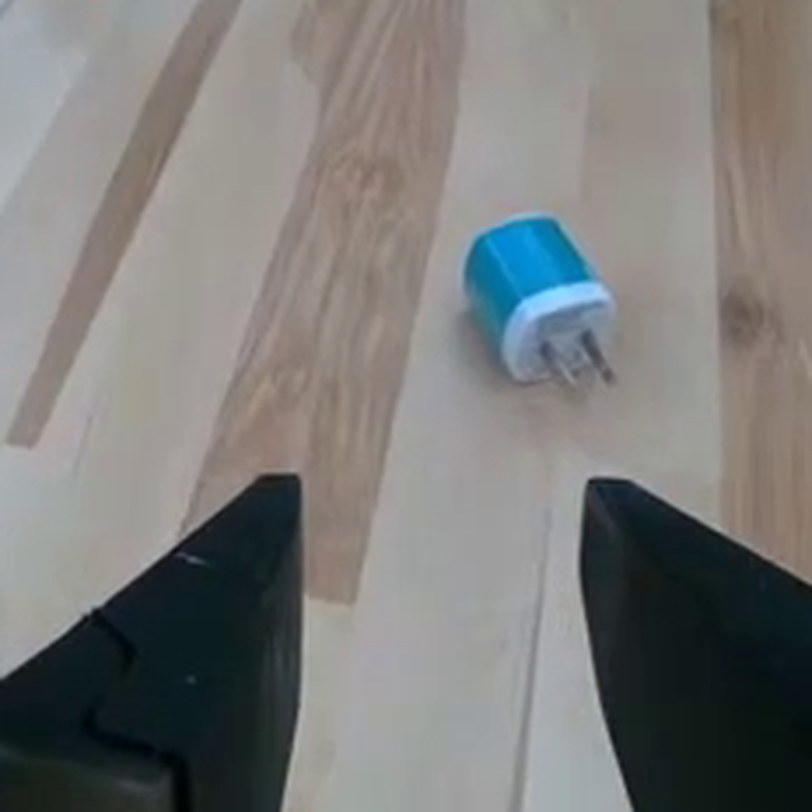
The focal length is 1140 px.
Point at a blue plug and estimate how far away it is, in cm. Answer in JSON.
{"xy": [537, 302], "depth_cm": 29.8}
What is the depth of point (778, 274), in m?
0.350
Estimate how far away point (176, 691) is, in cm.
6.5
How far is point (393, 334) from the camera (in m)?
0.327
